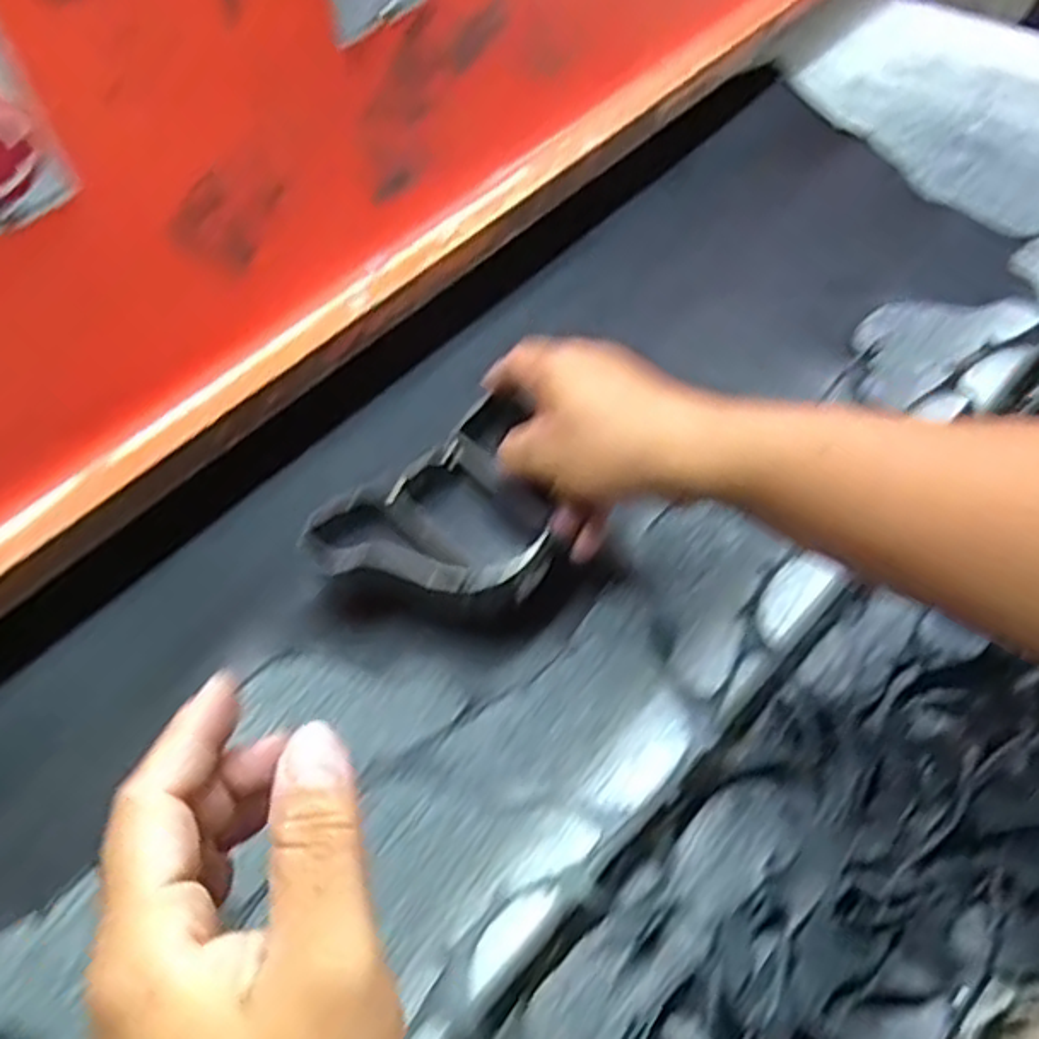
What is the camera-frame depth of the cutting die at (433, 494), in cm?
46.7
